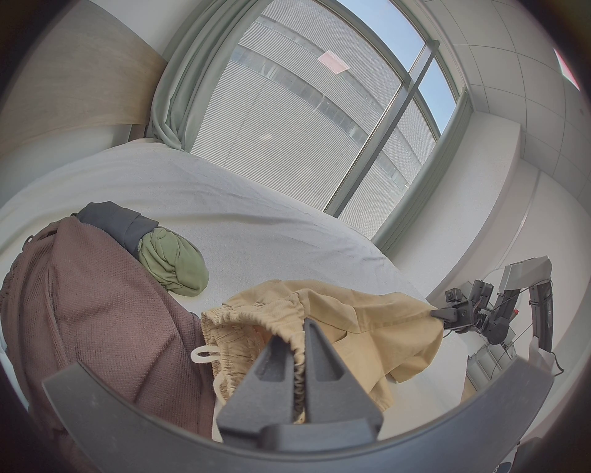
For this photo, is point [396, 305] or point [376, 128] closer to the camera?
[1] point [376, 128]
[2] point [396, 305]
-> [2]
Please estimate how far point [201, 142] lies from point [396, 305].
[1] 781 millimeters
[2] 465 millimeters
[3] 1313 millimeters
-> [3]
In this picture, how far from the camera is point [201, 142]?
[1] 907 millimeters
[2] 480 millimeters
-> [1]
